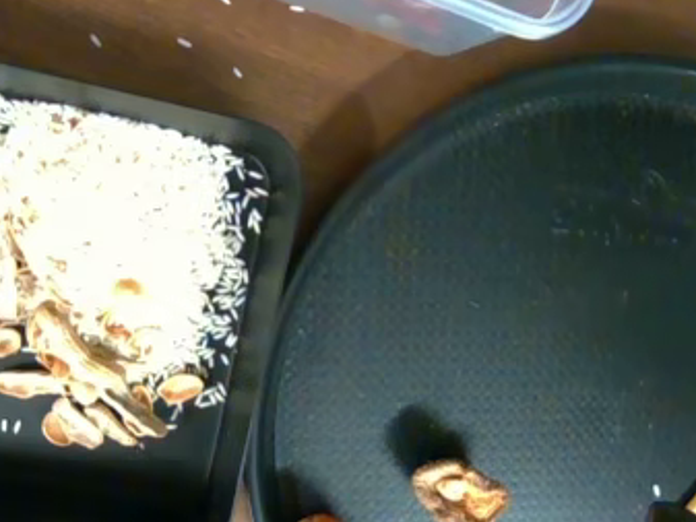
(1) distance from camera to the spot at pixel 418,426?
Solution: Around 33.2 cm.
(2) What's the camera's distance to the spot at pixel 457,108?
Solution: 31.2 cm, roughly.
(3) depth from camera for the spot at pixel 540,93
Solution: Approximately 32.6 cm.
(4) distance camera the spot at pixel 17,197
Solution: The spot at pixel 17,197 sits about 27.8 cm away.
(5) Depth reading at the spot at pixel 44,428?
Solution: Depth: 29.1 cm.
